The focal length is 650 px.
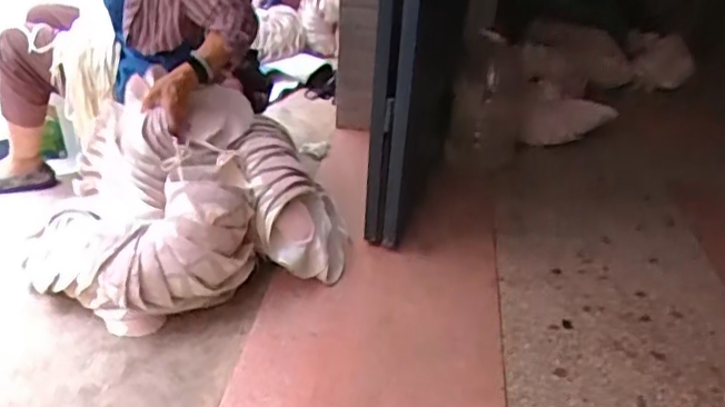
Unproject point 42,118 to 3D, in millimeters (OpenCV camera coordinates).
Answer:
(-869, -231, 1761)

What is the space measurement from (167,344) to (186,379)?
0.12m

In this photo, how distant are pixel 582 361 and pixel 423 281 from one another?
15.52 inches

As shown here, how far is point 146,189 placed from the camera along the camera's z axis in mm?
1388

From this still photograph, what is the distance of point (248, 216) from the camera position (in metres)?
1.38

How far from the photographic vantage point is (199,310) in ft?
4.60

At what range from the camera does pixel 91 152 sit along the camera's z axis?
4.619 feet

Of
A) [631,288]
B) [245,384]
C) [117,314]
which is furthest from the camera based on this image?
[631,288]

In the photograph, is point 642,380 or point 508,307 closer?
point 642,380

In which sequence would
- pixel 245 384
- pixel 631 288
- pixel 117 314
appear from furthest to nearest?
pixel 631 288 → pixel 117 314 → pixel 245 384

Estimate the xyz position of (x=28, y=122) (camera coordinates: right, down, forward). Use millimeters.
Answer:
(-921, -222, 1786)

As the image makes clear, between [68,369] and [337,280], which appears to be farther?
[337,280]

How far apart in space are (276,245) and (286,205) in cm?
9.3

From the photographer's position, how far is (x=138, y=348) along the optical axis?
4.344 ft

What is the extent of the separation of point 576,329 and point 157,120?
1.00 metres

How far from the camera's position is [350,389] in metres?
1.26

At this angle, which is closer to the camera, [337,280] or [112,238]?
[112,238]

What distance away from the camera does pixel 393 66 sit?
3.962 ft

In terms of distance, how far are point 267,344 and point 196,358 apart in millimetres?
149

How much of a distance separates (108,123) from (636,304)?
49.54 inches

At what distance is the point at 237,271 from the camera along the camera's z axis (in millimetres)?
1400

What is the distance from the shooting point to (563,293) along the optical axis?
152.2cm

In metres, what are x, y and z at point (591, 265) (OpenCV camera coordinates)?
(0.565, 0.153, 1.603)
